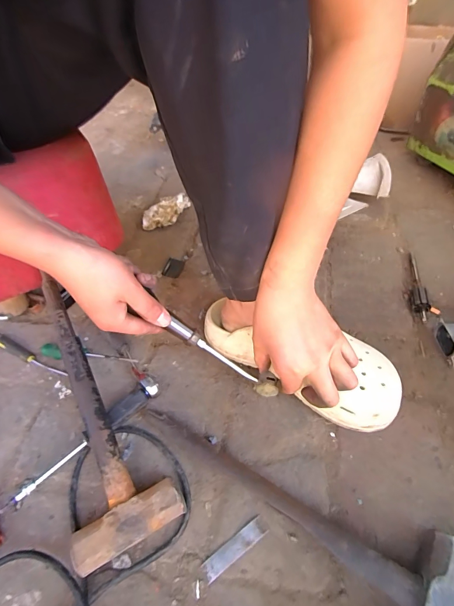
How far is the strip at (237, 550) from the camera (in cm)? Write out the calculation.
Edge pixels: (204, 576), (263, 523)
True size across the view ≈ 7.5 cm
Size in the image = √((263 - 204)² + (576 - 523)²) = 79 px
Focal length ≈ 330 px
Depth = focal length × true size / size in the image = 330 × 7.5 / 79 = 31.3 cm
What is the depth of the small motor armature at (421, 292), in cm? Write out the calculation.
Edge pixels: (408, 253), (439, 316)
True size across the view ≈ 10.4 cm
Size in the image = √((439 - 408)² + (316 - 253)²) = 70 px
Depth = focal length × true size / size in the image = 330 × 10.4 / 70 = 49.0 cm
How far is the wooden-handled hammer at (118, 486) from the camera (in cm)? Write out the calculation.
Edge pixels: (51, 277), (82, 578)
True size across the view ≈ 33.5 cm
Size in the image = √((82 - 51)² + (578 - 277)²) = 303 px
Depth = focal length × true size / size in the image = 330 × 33.5 / 303 = 36.5 cm
